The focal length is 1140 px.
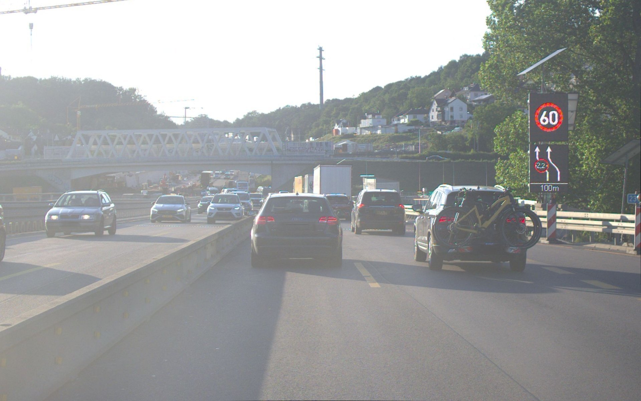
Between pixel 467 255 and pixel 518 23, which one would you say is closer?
pixel 467 255

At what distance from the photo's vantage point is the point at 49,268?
21.1 m

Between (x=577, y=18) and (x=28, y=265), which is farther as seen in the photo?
(x=577, y=18)

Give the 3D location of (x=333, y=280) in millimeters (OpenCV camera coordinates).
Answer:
(243, 1371, 18794)

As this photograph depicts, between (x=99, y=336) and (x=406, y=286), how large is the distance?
8635 millimetres

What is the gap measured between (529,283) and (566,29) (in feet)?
190

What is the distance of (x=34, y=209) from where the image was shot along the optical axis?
41.3m

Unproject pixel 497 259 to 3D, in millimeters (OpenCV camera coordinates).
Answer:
(3101, 1083, 19831)

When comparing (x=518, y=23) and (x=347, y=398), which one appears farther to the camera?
(x=518, y=23)

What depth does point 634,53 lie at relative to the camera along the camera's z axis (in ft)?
248

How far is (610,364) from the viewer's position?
9.90 metres

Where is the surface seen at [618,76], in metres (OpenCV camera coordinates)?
(19.62, -7.81, 74.77)

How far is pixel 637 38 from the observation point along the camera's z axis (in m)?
73.7

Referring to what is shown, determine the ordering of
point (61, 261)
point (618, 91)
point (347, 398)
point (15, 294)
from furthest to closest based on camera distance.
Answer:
point (618, 91) → point (61, 261) → point (15, 294) → point (347, 398)

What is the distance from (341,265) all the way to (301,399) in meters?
12.6

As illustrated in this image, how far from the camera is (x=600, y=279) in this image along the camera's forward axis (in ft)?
64.2

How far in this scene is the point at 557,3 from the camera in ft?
250

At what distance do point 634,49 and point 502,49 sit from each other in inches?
342

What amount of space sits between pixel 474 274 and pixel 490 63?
58386 millimetres

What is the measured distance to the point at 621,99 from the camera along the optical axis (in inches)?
2882

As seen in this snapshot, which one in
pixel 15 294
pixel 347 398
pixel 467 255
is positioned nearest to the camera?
pixel 347 398

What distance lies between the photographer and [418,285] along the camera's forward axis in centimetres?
1788

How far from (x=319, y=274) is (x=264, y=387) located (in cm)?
1137
